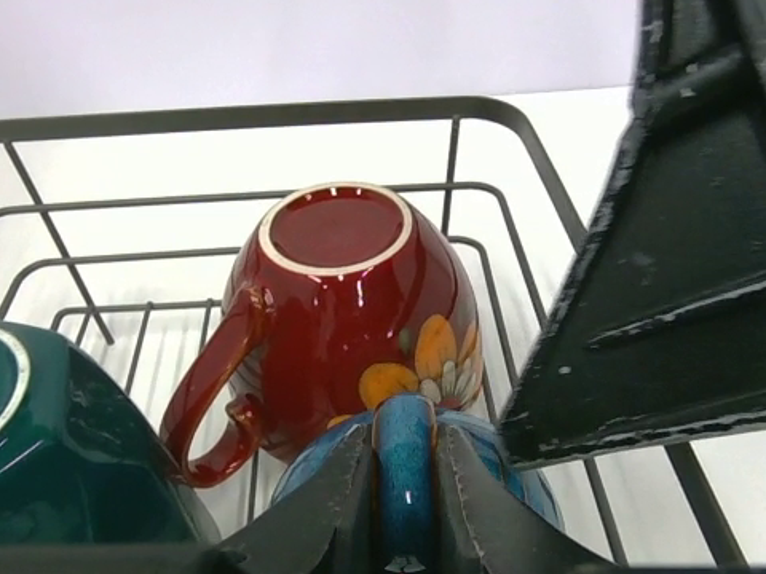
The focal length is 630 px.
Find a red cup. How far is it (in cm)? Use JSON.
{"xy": [351, 311], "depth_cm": 21.3}
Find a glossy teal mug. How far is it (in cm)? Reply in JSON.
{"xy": [15, 444], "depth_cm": 13.2}
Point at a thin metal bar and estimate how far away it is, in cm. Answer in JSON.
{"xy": [11, 149], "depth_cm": 27.3}
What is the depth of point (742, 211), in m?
0.108
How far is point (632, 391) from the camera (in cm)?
12.9
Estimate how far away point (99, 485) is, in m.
0.147
